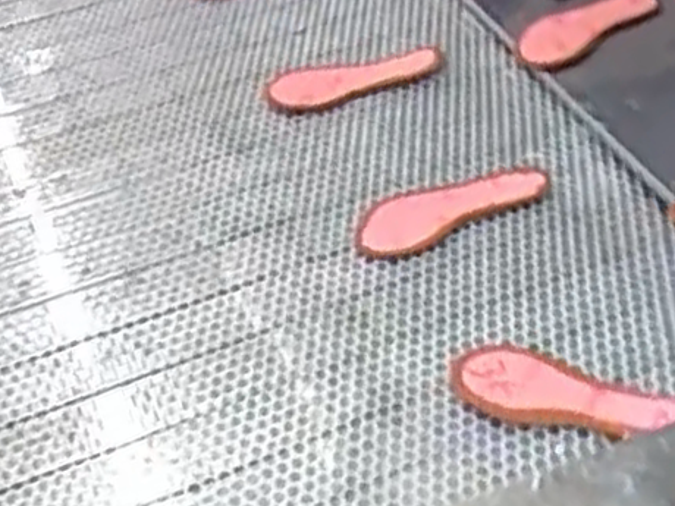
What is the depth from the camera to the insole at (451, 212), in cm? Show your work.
Edges: (355, 237), (547, 189)
True size parallel to the image plane: about 21.5 cm
Size in the image = sqrt((547 - 355)^2 + (237 - 189)^2) = 198 px
Focal length: about 1060 px
Distance from the camera = focal length * true size / size in the image = 1060 * 21.5 / 198 = 115.1 cm
